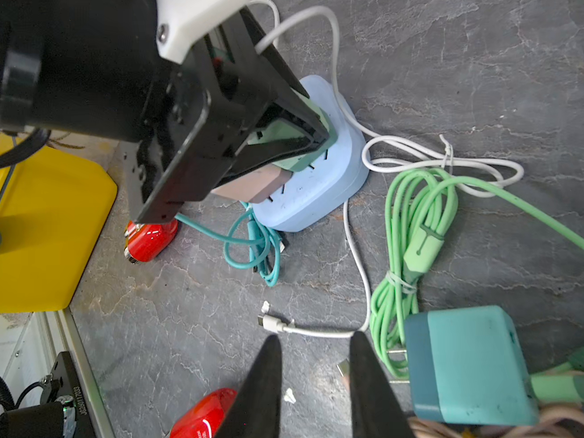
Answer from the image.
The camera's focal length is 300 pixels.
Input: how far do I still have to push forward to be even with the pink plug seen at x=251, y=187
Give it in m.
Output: 0.112 m
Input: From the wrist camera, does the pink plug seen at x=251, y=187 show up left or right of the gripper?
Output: left
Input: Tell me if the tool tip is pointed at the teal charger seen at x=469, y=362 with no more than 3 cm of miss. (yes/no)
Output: no
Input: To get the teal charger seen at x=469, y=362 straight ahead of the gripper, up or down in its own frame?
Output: down
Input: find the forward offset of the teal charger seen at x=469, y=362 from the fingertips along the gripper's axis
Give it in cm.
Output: 1.8 cm
